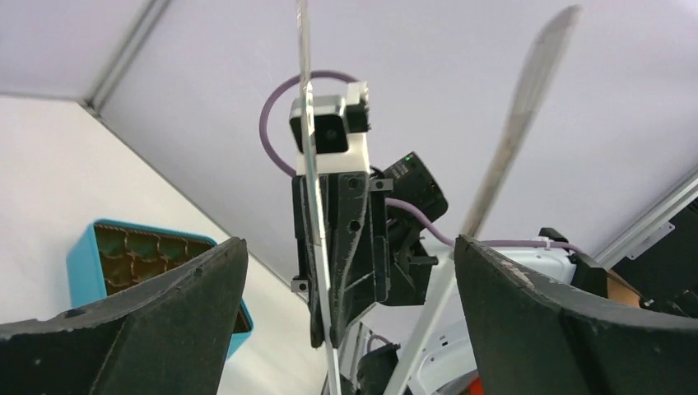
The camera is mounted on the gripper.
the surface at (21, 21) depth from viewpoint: 54 centimetres.
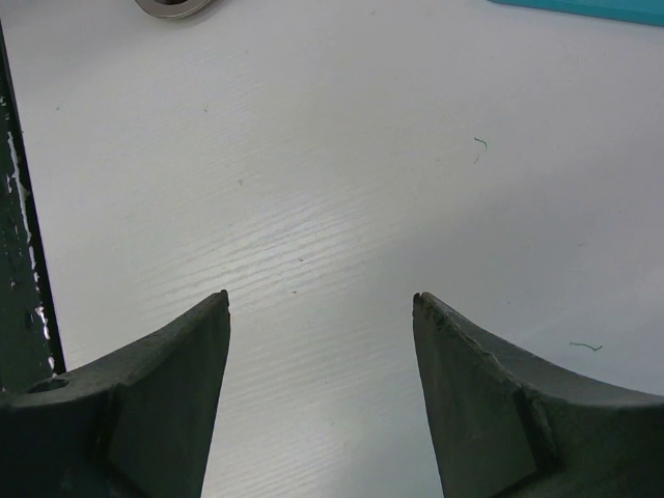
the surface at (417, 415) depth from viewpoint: 26 centimetres.
